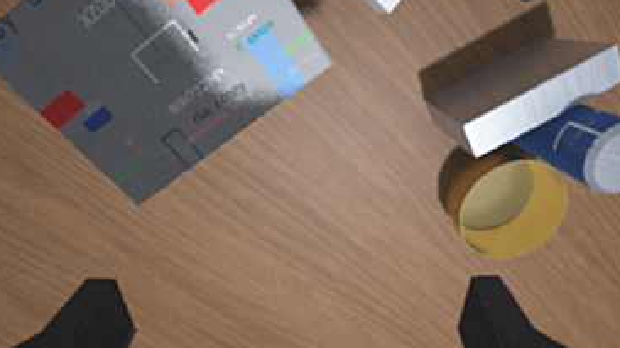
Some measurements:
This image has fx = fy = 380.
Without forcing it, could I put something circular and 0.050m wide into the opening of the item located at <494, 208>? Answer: yes
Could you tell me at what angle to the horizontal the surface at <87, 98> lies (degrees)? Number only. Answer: 0
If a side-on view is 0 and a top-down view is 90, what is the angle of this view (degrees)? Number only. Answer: 67
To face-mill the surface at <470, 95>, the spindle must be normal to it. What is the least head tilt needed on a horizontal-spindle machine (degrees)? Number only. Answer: 0
